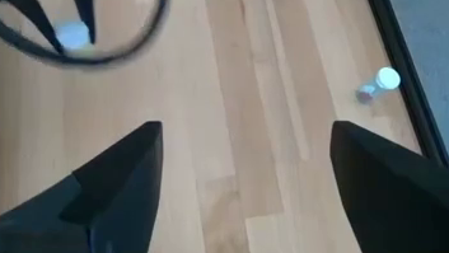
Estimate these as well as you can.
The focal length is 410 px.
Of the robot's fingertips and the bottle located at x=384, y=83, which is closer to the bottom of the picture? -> The robot's fingertips are closer to the bottom edge than the bottle located at x=384, y=83.
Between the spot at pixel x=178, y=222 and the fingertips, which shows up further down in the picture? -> In the picture, the spot at pixel x=178, y=222 appears further down.
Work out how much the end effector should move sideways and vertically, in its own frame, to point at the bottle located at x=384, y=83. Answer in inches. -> It's 7.9 inches right and 5.0 inches down in the gripper's frame.
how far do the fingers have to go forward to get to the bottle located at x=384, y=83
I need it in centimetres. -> 34.5 centimetres forward.
